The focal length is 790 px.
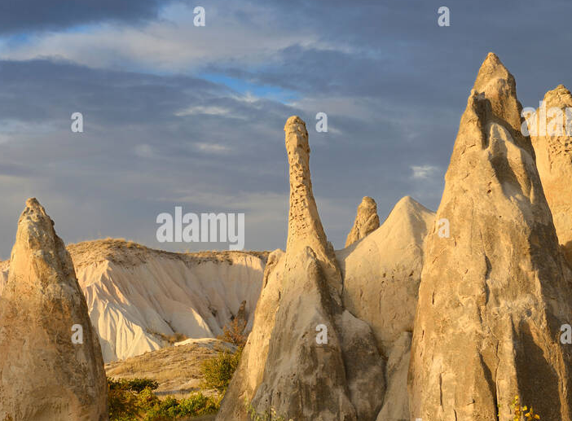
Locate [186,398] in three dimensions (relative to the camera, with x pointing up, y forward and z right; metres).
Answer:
(-9.98, 41.04, -5.27)

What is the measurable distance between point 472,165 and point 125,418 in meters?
19.9

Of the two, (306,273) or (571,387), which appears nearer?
(571,387)

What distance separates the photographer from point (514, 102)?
26121 mm

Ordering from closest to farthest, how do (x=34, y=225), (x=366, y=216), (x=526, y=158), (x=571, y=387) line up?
(x=571, y=387) → (x=526, y=158) → (x=34, y=225) → (x=366, y=216)

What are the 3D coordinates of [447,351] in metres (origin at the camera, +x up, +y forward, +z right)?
(-3.59, 20.37, 4.07)

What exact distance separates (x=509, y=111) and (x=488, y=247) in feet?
21.8

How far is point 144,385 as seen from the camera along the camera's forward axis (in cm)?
4766

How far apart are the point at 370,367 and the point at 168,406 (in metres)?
16.9

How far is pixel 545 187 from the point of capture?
28.0m

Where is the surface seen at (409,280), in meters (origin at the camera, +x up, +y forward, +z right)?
(-2.23, 25.32, 3.85)

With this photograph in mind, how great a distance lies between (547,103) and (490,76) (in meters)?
3.16

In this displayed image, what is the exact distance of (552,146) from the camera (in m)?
28.2

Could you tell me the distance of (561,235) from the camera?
26.9 meters

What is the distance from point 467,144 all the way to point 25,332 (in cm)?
1581

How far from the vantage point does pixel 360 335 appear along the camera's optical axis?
79.4ft

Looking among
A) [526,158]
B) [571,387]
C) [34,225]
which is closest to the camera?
[571,387]

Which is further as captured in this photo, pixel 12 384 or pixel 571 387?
pixel 12 384

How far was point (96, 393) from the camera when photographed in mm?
26608

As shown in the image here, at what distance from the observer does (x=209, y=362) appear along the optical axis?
48.3 metres

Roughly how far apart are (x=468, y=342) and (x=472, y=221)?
3.34m

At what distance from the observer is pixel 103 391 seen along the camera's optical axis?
27.2 meters
